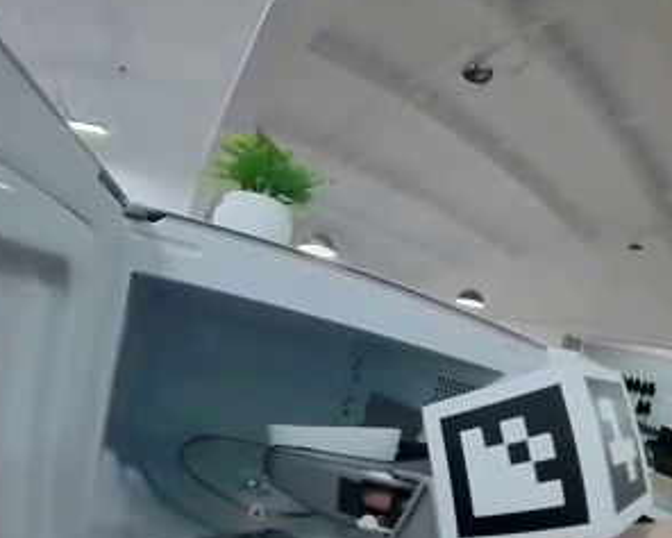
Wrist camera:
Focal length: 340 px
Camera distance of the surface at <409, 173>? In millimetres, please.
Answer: 4886
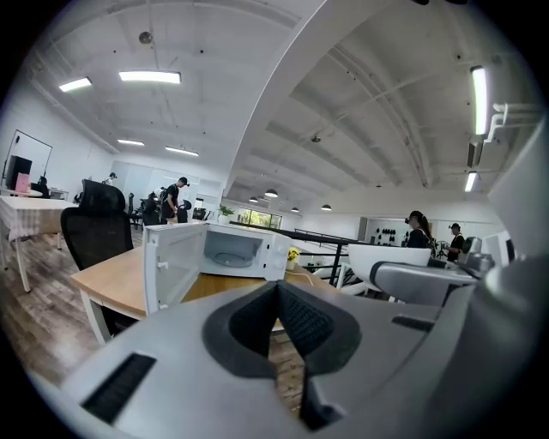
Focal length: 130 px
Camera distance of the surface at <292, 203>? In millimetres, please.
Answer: 6761
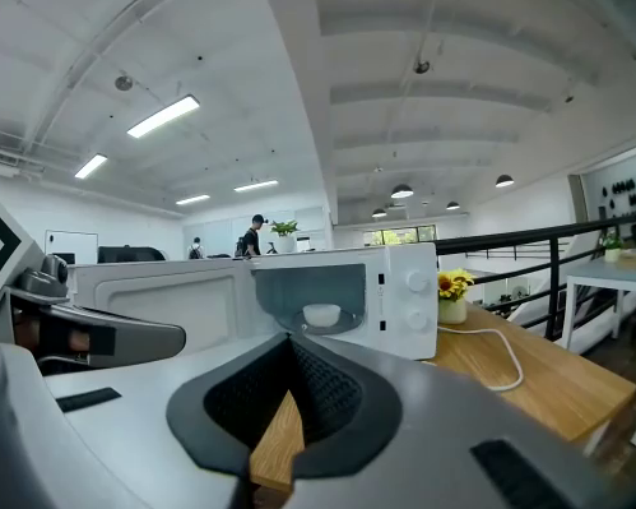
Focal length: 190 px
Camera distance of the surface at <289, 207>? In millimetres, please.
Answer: 5362
